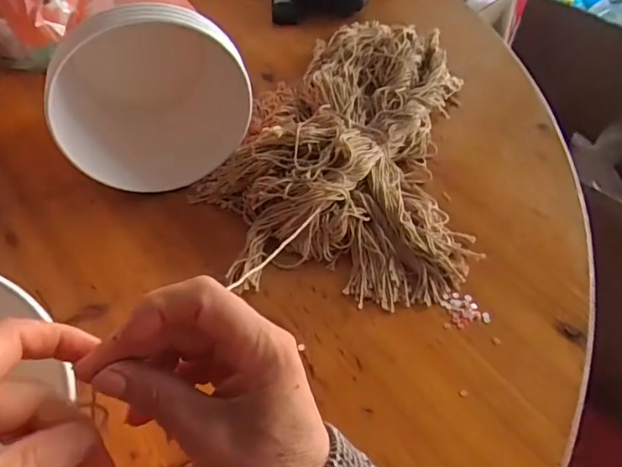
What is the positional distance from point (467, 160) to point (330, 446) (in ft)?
1.485

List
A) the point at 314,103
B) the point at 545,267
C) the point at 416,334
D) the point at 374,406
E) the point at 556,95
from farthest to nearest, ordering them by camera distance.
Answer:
the point at 556,95, the point at 314,103, the point at 545,267, the point at 416,334, the point at 374,406

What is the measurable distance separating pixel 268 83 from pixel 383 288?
29.9 cm

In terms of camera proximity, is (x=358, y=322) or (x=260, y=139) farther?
(x=260, y=139)

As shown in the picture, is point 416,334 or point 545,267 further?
point 545,267

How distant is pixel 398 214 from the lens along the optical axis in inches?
17.73

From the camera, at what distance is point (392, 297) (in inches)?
16.65

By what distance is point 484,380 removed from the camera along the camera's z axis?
0.384 metres

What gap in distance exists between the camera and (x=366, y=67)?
546 mm

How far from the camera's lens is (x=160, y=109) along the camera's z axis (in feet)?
1.771

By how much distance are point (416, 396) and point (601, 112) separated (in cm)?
107.5

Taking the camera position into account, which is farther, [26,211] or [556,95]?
[556,95]

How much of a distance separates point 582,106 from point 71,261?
123.6 centimetres

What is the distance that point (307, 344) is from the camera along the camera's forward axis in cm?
39.8

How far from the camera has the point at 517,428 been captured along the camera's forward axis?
363 mm

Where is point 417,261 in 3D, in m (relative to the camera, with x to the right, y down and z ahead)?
(0.092, 0.024, 0.436)

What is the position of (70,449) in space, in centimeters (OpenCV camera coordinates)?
(-9.7, 8.7, 20.5)

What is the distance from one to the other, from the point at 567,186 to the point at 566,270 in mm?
108

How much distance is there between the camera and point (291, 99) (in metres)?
0.524

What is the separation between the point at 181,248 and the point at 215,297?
26.0 cm

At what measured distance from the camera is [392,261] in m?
0.435

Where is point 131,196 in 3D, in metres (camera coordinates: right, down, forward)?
(-0.169, -0.034, 0.477)

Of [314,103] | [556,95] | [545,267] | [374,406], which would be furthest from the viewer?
[556,95]
